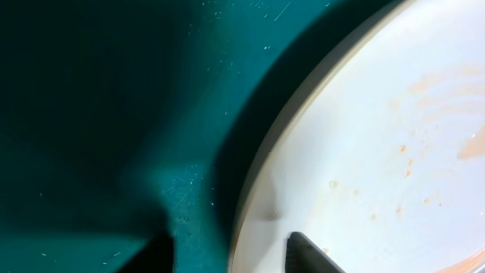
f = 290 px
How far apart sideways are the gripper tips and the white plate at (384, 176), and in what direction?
From here, 6 cm right.
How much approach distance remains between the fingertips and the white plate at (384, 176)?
Approx. 3 cm.
